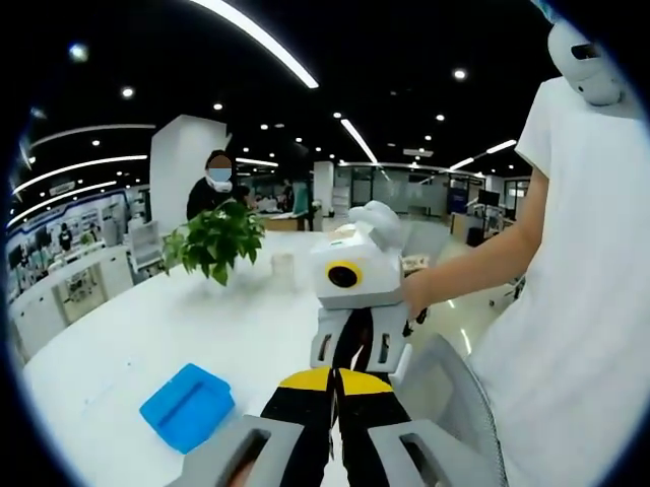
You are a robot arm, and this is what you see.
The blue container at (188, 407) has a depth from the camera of 0.262 m.
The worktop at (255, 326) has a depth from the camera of 0.547 m.
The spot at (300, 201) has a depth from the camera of 1.837 m.
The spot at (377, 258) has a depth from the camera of 0.154 m.
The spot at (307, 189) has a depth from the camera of 1.852 m.
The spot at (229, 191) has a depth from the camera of 1.414 m.
